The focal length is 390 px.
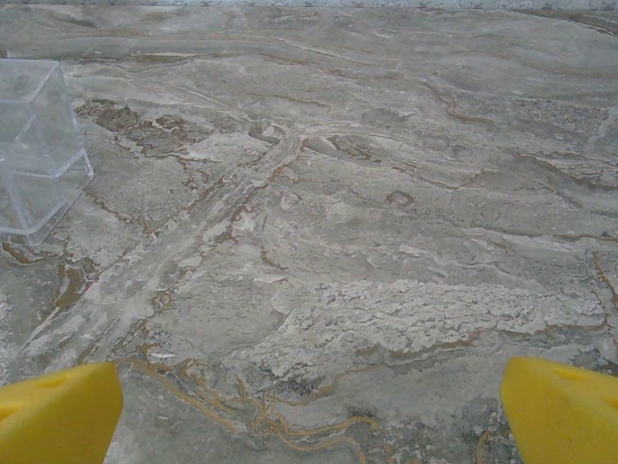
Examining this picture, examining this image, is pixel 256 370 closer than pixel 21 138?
Yes

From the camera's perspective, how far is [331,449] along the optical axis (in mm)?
141

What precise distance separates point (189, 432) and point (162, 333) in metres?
0.046

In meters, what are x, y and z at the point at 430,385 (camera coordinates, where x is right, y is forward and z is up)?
(0.048, 0.153, -0.061)

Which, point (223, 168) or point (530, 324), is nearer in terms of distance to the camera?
point (530, 324)

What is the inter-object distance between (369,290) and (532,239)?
89 mm

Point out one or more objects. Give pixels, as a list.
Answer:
- clear box (28, 153)

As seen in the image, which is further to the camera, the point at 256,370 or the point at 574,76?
the point at 574,76

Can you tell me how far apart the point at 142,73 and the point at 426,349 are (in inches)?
12.45

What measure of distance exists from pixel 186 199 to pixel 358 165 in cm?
10.5

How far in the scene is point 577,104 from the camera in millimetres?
263

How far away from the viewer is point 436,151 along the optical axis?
0.242m

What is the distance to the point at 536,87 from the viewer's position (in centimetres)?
27.9

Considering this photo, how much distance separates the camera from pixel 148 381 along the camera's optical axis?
0.161 m

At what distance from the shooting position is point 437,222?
0.675 feet

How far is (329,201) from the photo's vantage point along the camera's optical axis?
220 mm

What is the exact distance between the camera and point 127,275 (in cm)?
19.6

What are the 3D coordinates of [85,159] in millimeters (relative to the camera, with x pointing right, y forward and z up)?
(-140, 241, 46)
